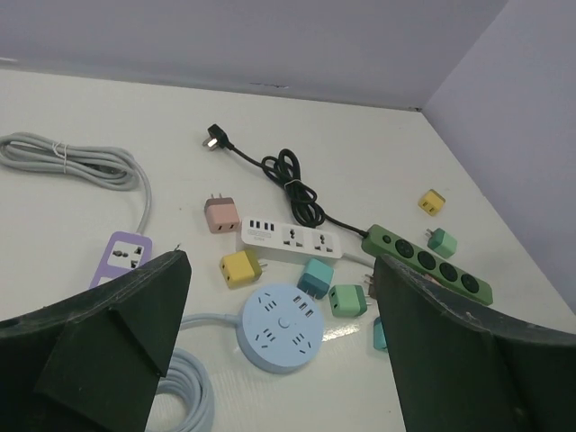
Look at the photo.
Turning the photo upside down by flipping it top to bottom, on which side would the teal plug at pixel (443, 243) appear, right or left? right
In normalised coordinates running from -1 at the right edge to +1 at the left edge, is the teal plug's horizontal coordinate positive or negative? negative
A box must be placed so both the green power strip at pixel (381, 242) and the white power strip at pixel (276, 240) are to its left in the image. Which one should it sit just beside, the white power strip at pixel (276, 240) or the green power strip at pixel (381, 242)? the green power strip
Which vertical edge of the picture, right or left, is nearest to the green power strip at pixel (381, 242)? right
